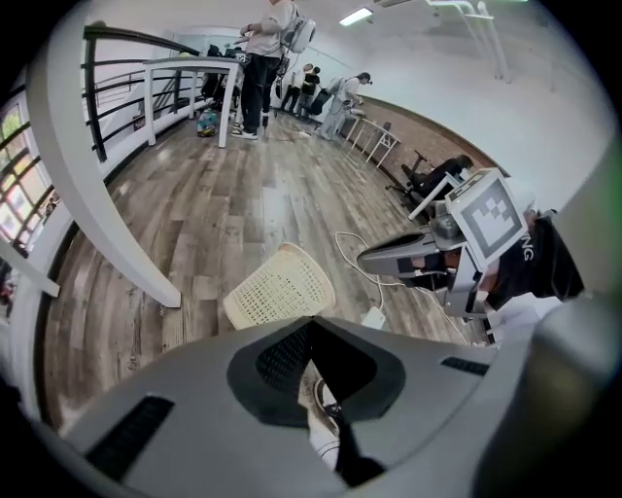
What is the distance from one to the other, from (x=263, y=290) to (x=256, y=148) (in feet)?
4.92

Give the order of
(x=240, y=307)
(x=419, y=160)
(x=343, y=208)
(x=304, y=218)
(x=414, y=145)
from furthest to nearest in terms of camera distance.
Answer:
(x=414, y=145) > (x=419, y=160) > (x=343, y=208) > (x=304, y=218) > (x=240, y=307)

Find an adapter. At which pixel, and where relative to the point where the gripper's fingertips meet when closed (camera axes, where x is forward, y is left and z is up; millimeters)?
[373, 316], offset (521, -299, -293)

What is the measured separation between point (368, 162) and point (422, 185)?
1.61 meters

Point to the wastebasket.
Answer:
(282, 289)

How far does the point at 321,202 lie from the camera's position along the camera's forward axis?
1076 mm

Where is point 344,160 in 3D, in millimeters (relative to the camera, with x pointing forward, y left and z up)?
(2117, -553, 1348)

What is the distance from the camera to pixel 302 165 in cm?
137.9

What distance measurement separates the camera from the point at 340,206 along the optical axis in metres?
1.15

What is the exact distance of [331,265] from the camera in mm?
759

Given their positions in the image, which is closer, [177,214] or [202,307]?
[202,307]

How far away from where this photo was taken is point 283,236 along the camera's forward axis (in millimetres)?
746

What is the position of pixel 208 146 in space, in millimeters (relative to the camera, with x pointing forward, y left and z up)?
(1009, 916, 892)

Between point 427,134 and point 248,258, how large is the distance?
11.378 ft

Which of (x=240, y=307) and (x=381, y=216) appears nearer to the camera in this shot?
(x=240, y=307)

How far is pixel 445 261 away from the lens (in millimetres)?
127

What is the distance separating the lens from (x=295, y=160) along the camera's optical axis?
4.585 feet

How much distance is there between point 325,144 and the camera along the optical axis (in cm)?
237.2

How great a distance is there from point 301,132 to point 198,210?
2651 millimetres
